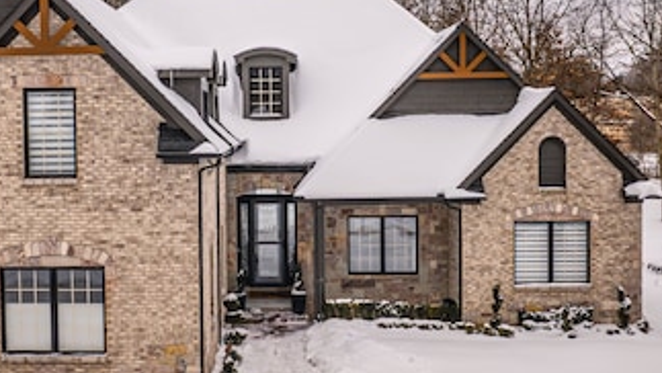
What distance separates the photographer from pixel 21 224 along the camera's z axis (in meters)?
13.4

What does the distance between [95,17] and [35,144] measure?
288cm

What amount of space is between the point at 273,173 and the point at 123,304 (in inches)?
384

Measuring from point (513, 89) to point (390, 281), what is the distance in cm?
628

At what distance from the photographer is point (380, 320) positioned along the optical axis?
68.2 ft

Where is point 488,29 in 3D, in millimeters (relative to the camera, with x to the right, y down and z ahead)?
(8118, -8233, 43390)

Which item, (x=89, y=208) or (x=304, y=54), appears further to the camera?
(x=304, y=54)

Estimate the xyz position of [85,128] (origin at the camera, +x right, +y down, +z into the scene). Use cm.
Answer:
(-431, -103, 1344)

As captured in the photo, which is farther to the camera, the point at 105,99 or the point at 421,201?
the point at 421,201

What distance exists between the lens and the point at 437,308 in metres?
21.0

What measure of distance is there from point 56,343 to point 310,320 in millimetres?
8786

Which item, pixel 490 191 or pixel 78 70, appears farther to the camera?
pixel 490 191

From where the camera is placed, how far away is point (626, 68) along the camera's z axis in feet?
150

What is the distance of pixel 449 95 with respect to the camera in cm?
2277

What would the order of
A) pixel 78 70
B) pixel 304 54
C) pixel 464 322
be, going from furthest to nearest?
pixel 304 54 → pixel 464 322 → pixel 78 70

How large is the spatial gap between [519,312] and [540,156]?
12.9ft

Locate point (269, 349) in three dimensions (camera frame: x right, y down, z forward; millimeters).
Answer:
(-1449, 3813, 18519)

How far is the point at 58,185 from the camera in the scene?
13.5 meters

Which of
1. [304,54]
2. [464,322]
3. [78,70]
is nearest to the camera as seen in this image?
[78,70]

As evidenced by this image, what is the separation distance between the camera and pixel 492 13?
43063 millimetres

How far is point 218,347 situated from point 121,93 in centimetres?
698

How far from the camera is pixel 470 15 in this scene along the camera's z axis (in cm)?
4339

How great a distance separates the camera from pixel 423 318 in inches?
827
